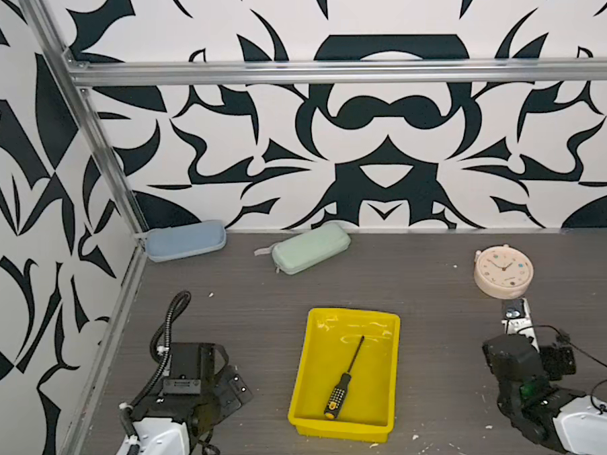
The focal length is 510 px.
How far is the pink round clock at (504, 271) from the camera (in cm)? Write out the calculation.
True size ≈ 13.9 cm
Edges: (472, 271), (535, 271)
Size in pixels = 535 - 472 = 63 px
Distance from the camera = focal length · true size / size in pixels = 510 · 13.9 / 63 = 112.5 cm
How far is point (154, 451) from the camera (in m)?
0.55
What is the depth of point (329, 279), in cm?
117.0
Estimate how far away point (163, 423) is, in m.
0.59
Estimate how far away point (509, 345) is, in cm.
71.1
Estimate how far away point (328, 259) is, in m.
1.18
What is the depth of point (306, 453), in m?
0.90
